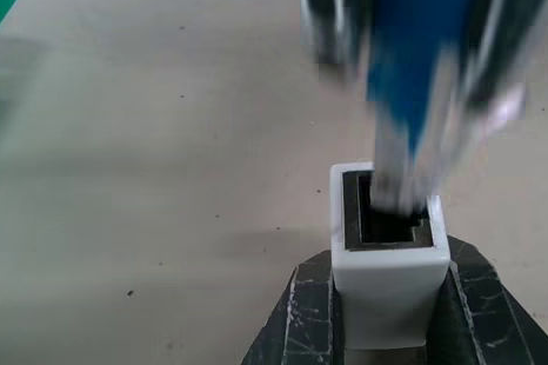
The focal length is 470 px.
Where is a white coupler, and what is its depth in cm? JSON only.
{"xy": [389, 269], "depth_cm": 7.3}
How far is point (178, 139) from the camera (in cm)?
12.3
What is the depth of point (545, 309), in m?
0.10
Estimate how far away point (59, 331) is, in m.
0.10
